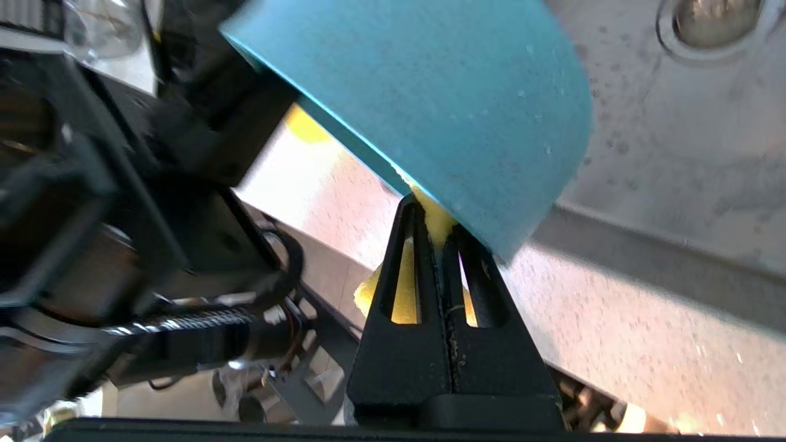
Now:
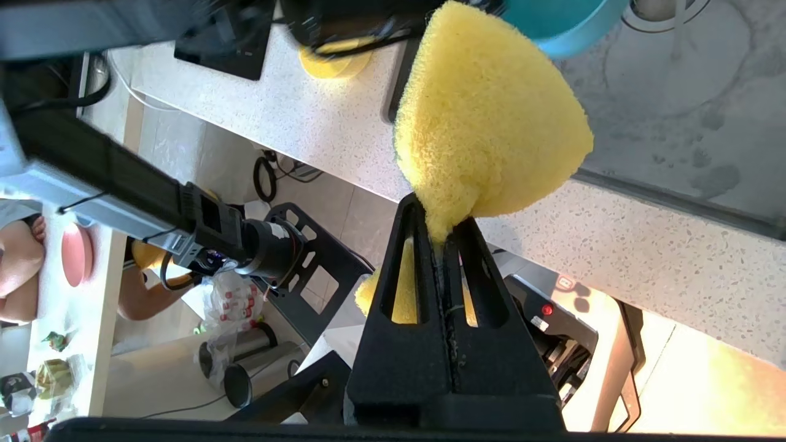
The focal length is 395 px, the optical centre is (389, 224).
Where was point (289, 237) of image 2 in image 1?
[286, 319]
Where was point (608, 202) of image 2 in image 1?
[673, 315]
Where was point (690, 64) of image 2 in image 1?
[754, 102]
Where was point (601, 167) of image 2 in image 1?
[643, 224]
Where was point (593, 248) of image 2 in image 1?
[654, 369]
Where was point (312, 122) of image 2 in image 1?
[304, 185]
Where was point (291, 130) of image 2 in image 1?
[281, 192]
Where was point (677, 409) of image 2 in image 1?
out of view
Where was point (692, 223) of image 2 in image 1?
out of view
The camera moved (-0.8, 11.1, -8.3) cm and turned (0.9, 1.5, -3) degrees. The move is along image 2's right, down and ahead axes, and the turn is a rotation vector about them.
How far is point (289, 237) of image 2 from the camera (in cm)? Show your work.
Same point in image 1: (286, 319)
Lens distortion: small
Corrected for the turn = (286, 319) rotated by (-0.9, -1.5, 3) degrees = (269, 320)
Parallax in y = 320 - 237 = 83 px
Pixels from centre = 320 - 224 = 96 px
Depth = (focal length * move down - pixels from centre * move ahead) / parallax = (395 * 11.1 - 96 * (-8.3)) / 83 = (4384.5 - (-796.8)) / 83 = 5181.3 / 83 = 62.4 cm
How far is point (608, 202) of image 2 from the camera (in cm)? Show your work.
Same point in image 1: (673, 315)
Lens distortion: small
Corrected for the turn = (673, 315) rotated by (-0.9, -1.5, 3) degrees = (653, 334)
Parallax in y = 334 - 202 = 132 px
Pixels from centre = 334 - 224 = 110 px
Depth = (focal length * move down - pixels from centre * move ahead) / parallax = (395 * 11.1 - 110 * (-8.3)) / 132 = (4384.5 - (-913)) / 132 = 5297.5 / 132 = 40.1 cm
